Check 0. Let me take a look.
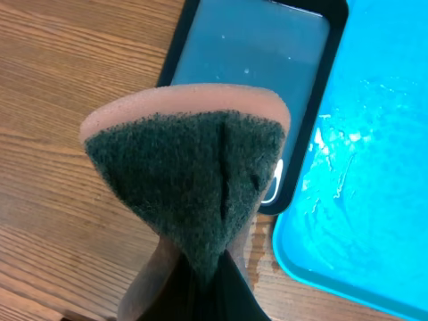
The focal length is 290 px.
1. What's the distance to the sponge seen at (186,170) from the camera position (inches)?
about 3.1 inches
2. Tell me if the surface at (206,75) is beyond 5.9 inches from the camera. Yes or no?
yes
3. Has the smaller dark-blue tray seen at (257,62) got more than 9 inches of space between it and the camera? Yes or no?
yes
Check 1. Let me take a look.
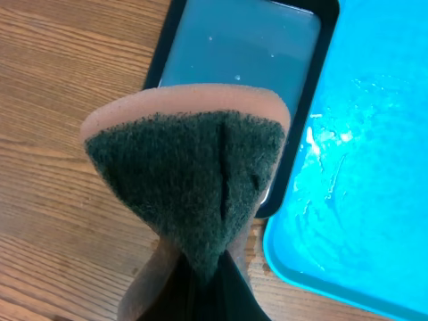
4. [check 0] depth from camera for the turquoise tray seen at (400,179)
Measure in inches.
about 13.9 inches
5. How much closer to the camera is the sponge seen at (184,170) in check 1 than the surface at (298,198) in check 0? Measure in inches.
10.9 inches
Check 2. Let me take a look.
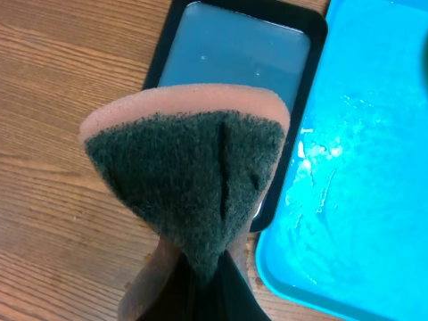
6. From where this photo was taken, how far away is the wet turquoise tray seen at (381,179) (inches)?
about 14.2 inches
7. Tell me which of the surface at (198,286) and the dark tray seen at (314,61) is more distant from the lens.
the dark tray seen at (314,61)
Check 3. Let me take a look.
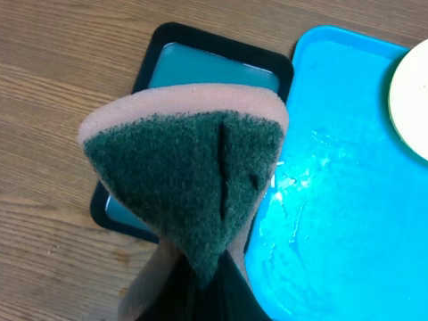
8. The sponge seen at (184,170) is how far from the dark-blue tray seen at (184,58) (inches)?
about 14.0 inches
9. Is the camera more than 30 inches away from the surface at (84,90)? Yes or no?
no
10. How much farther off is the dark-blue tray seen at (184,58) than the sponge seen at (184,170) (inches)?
about 12.7 inches
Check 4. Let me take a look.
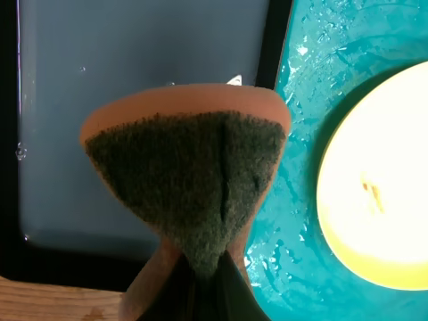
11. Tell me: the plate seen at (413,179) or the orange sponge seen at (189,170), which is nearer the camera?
the orange sponge
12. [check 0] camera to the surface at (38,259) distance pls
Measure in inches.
about 14.1 inches
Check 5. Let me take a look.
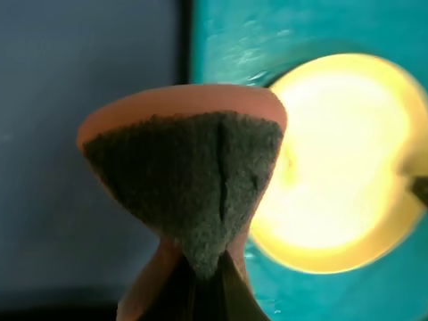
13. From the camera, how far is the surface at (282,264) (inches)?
about 10.7 inches
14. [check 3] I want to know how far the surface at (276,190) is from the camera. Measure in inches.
about 14.9 inches
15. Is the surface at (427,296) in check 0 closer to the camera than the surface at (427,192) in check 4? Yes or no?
no
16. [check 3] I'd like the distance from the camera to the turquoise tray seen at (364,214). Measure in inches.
about 15.0 inches
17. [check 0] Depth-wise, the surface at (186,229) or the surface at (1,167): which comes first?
the surface at (186,229)
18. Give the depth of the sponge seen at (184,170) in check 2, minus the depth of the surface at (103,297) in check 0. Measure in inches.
-10.8 inches
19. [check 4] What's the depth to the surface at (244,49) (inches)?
about 8.3 inches
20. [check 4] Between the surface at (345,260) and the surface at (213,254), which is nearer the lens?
the surface at (213,254)
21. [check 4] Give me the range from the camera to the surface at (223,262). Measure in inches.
about 3.2 inches
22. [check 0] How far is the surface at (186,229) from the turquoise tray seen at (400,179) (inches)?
about 14.1 inches
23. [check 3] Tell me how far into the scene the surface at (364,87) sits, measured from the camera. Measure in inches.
about 16.3 inches
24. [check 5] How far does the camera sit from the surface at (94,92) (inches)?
about 8.4 inches
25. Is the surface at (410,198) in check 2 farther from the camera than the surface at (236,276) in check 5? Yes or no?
yes
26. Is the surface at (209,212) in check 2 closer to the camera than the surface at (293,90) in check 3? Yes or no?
yes
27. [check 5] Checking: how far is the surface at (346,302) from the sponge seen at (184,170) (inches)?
about 11.7 inches
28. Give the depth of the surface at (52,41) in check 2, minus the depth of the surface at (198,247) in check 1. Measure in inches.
11.6 inches
